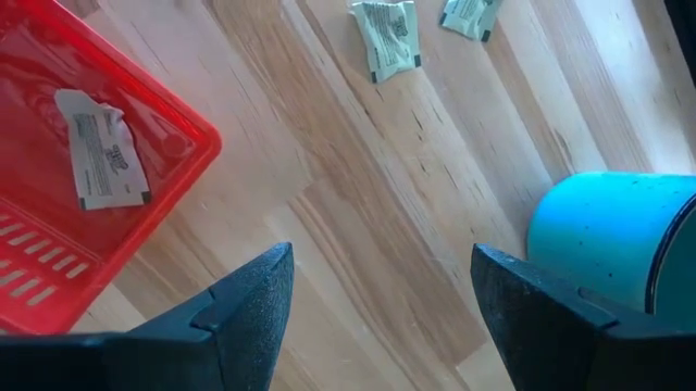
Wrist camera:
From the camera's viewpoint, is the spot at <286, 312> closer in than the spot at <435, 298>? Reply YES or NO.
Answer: YES
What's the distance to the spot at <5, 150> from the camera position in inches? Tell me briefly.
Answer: From the viewpoint of this photo, the spot at <5, 150> is 7.0 in away.
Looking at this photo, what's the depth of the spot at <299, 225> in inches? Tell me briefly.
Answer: The camera sees the spot at <299, 225> at a depth of 8.6 in.
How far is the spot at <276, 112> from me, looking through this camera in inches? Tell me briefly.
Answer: The distance between the lens and the spot at <276, 112> is 8.1 in.
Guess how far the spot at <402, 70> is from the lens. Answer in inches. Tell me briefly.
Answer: The z-distance from the camera to the spot at <402, 70> is 8.6 in.
